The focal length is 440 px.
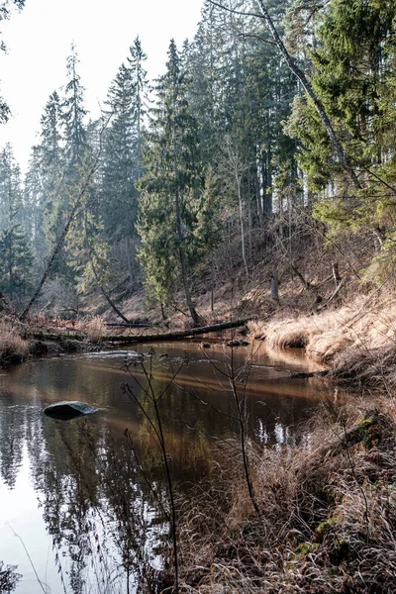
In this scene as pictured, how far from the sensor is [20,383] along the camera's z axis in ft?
35.3

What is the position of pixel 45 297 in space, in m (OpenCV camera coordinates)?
(-14.03, 0.05, 40.66)

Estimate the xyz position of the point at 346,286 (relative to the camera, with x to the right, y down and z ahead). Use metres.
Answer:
(5.13, -0.36, 15.36)

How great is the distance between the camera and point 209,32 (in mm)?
36281

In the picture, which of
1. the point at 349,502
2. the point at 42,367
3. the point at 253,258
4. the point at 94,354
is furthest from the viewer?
the point at 253,258

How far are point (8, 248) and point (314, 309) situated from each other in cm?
2755

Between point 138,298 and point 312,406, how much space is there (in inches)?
1080

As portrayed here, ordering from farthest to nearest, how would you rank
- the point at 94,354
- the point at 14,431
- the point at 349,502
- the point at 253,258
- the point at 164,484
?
the point at 253,258 → the point at 94,354 → the point at 14,431 → the point at 164,484 → the point at 349,502

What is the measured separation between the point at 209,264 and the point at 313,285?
11.4 metres

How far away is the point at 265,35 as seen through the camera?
30.7 metres

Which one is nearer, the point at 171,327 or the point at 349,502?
the point at 349,502

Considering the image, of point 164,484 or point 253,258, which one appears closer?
point 164,484

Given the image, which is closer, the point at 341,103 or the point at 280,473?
the point at 280,473

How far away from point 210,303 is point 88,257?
8.12m

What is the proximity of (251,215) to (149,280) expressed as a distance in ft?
39.7

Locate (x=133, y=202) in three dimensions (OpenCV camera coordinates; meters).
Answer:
(-5.71, -8.33, 39.03)

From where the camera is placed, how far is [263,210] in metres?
32.1

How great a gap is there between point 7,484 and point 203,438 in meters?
2.65

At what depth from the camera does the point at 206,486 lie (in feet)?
15.6

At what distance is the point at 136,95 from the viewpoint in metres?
41.9

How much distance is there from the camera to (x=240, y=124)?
29.7m

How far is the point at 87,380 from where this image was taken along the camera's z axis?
11.0 metres

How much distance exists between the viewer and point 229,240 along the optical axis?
2944 cm
